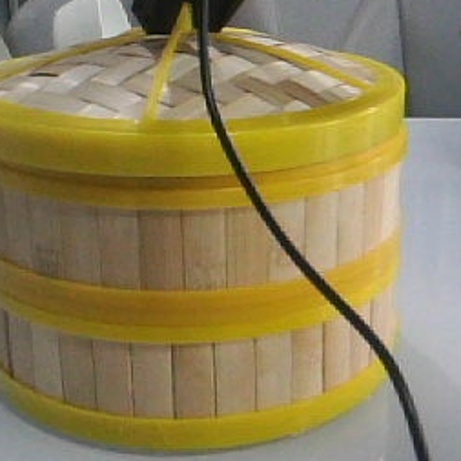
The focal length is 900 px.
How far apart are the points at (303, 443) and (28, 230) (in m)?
0.156
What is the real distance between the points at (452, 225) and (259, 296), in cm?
33.1
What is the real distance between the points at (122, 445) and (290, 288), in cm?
10.5
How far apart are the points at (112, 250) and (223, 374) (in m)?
0.072
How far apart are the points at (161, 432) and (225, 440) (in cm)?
2.9
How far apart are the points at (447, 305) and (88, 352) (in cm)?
24.6
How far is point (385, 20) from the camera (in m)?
1.077
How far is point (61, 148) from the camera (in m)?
0.353
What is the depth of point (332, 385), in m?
0.416
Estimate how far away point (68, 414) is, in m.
0.405
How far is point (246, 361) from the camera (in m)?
0.389
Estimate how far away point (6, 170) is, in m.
0.383
